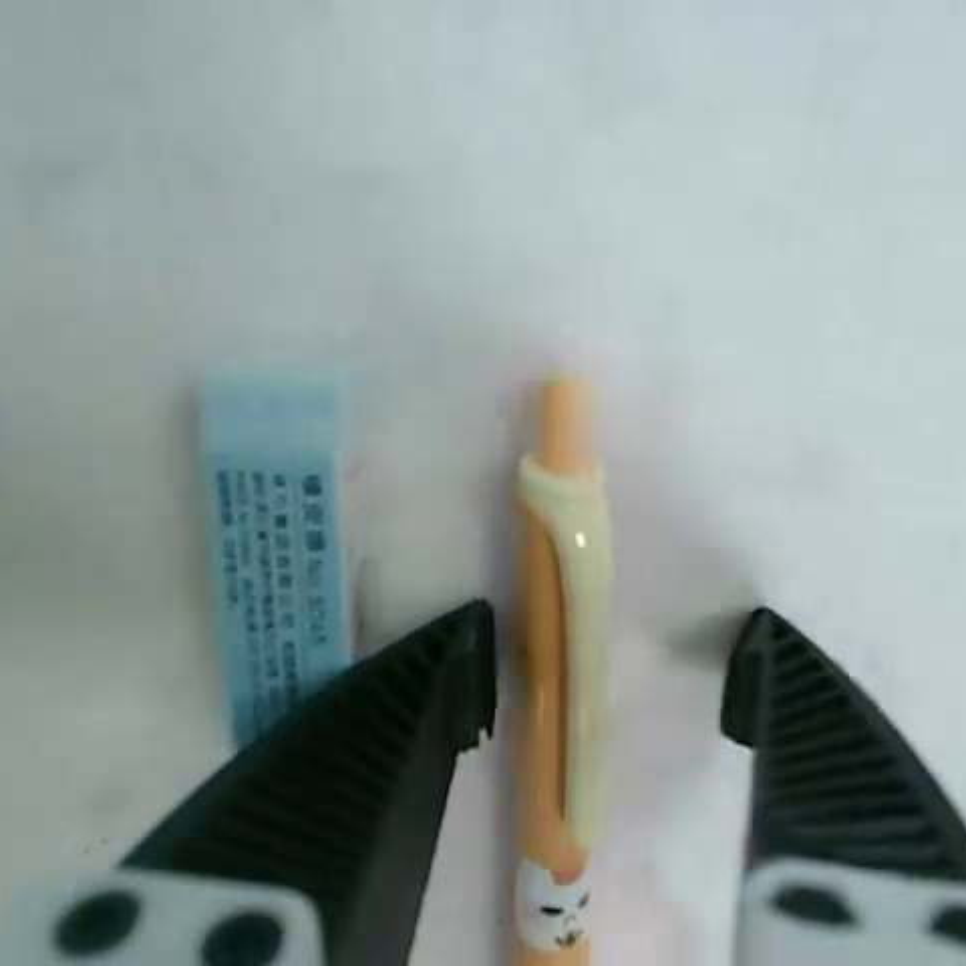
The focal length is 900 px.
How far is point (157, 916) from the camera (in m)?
0.073
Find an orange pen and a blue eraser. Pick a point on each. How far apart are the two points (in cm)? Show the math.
Orange pen: pixel (556, 665), depth ≈ 13.5 cm
Blue eraser: pixel (274, 574), depth ≈ 12.5 cm
Difference across the image ≈ 4.1 cm
Depth difference = 13.5 − 12.5 = 1.0 cm
Distance = √(difference across the image² + depth difference²) = √(4.1² + 1.0²) = 4.2 cm
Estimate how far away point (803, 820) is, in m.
0.089
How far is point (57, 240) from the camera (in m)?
0.118
